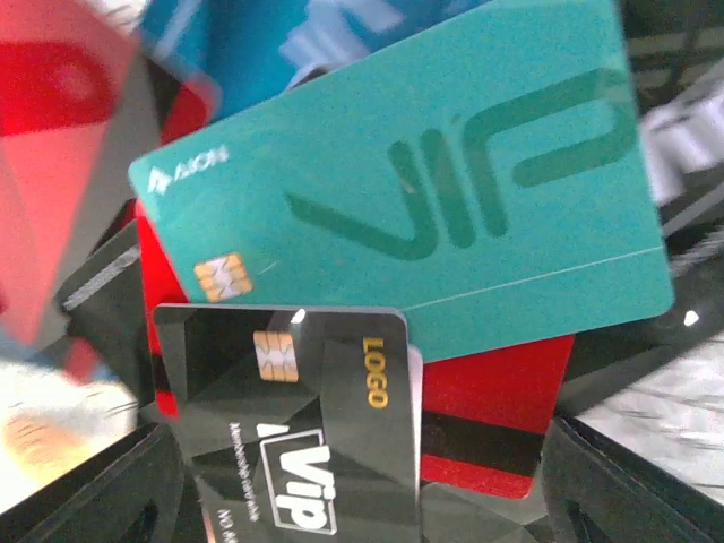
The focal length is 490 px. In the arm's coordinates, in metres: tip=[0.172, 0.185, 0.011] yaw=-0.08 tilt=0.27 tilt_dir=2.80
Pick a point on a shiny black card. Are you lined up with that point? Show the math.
Shiny black card: pixel (316, 430)
Spot straight below the gripper: (371, 435)
Gap right in the picture ≈ -0.012 m
Gap up in the picture ≈ -0.002 m
Picture right, in the arm's axes = (cos(yaw), sin(yaw)) = (cos(-0.08), sin(-0.08)) = (0.997, -0.080)
Picture up, in the arm's axes = (-sin(yaw), cos(yaw)) = (0.080, 0.997)
Move = gap right * picture right + gap up * picture up = -0.012 * (0.997, -0.080) + (-0.002) * (0.080, 0.997) = (-0.012, -0.001) m
New position = tip + move = (0.172, 0.185) + (-0.012, -0.001) = (0.160, 0.184) m
Distance to move = sqrt((-0.012)^2 + (-0.001)^2) = 0.012 m
Lined up (within 0.02 m)? 0.012 < 0.02, so yes
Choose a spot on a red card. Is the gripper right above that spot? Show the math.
Red card: pixel (497, 407)
Spot straight below the gripper: (371, 435)
Gap right in the picture ≈ 0.023 m
Gap up in the picture ≈ 0.010 m
Picture right, in the arm's axes = (cos(yaw), sin(yaw)) = (cos(-0.08), sin(-0.08)) = (0.997, -0.080)
Picture up, in the arm's axes = (-sin(yaw), cos(yaw)) = (0.080, 0.997)
Move = gap right * picture right + gap up * picture up = 0.023 * (0.997, -0.080) + 0.010 * (0.080, 0.997) = (0.024, 0.008) m
New position = tip + move = (0.172, 0.185) + (0.024, 0.008) = (0.196, 0.193) m
Distance to move = sqrt(0.024^2 + 0.008^2) = 0.025 m
Lined up (within 0.02 m)? 0.025 >= 0.02, so no
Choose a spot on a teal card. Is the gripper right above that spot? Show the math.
Teal card: pixel (417, 192)
Spot straight below the gripper: (371, 435)
Gap right in the picture ≈ 0.008 m
Gap up in the picture ≈ 0.050 m
Picture right, in the arm's axes = (cos(yaw), sin(yaw)) = (cos(-0.08), sin(-0.08)) = (0.997, -0.080)
Picture up, in the arm's axes = (-sin(yaw), cos(yaw)) = (0.080, 0.997)
Move = gap right * picture right + gap up * picture up = 0.008 * (0.997, -0.080) + 0.050 * (0.080, 0.997) = (0.012, 0.049) m
New position = tip + move = (0.172, 0.185) + (0.012, 0.049) = (0.184, 0.234) m
Distance to move = sqrt(0.012^2 + 0.049^2) = 0.050 m
Lined up (within 0.02 m)? 0.050 >= 0.02, so no
